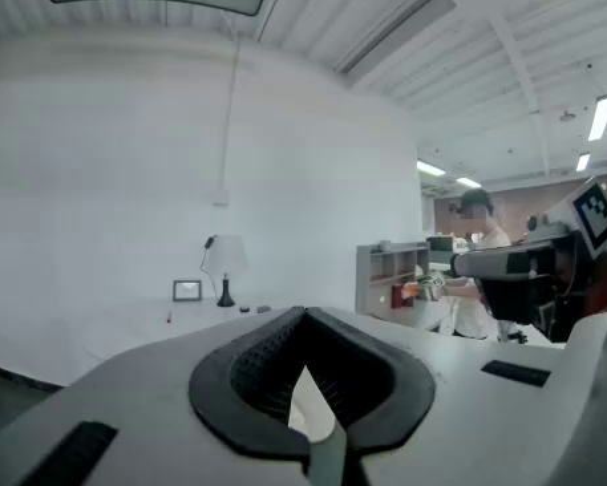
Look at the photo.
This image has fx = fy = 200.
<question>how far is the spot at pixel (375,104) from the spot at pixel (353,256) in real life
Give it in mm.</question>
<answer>~1424 mm</answer>
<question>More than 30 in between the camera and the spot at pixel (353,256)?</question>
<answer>yes</answer>
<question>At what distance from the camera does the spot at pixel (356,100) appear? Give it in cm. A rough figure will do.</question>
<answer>Around 145 cm.</answer>
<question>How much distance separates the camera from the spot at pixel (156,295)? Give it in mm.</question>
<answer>I'd say 945 mm.</answer>
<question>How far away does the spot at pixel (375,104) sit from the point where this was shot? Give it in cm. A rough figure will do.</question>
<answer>About 155 cm.</answer>
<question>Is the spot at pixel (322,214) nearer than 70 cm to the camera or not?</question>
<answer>no</answer>
